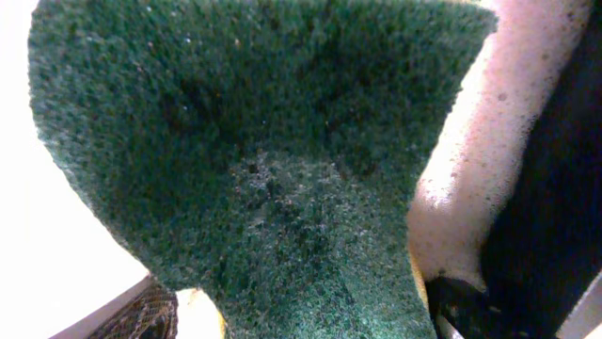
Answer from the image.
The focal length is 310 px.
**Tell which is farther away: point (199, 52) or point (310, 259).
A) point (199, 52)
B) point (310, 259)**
B) point (310, 259)

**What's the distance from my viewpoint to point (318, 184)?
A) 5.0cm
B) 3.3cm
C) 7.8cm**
C) 7.8cm

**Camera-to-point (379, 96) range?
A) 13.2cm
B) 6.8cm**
B) 6.8cm

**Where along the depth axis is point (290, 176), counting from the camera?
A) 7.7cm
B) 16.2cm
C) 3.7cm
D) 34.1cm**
A) 7.7cm

